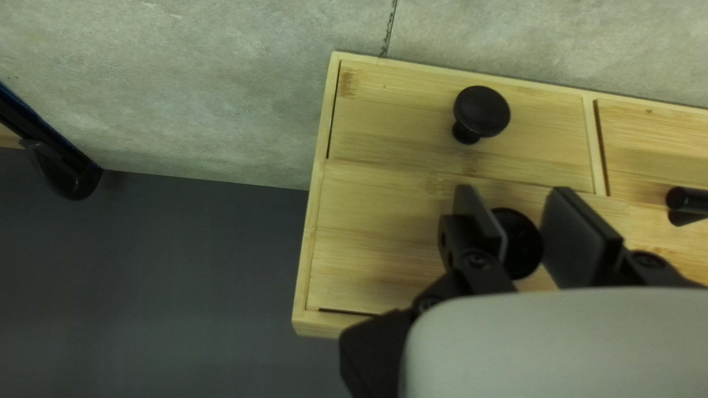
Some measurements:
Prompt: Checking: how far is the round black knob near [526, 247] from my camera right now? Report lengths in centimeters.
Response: Around 16.4 cm.

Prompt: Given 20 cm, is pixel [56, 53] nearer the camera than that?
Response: nope

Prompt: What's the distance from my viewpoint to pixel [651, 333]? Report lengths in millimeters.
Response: About 71 mm.

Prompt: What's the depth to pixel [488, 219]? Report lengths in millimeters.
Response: I'd say 128 mm.

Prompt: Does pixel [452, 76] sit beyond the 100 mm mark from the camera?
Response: yep

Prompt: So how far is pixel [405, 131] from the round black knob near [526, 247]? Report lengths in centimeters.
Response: That's roughly 9.4 cm.

